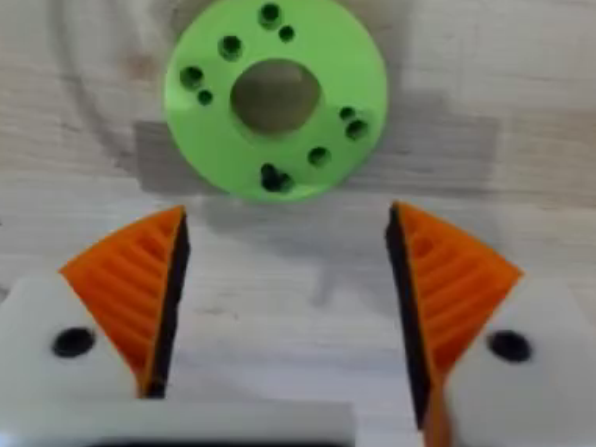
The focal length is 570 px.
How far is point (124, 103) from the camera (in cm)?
24.8
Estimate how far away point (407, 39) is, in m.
0.238
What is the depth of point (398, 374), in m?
0.321
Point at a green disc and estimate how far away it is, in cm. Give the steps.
Location: (272, 22)
Endpoints: (198, 171), (353, 16)
Span in the image = sqrt((353 - 198)^2 + (171 - 16)^2) = 219 px
Physical span: about 8.8 cm
Depth = focal length * physical span / span in the image = 570 * 8.8 / 219 = 22.9 cm
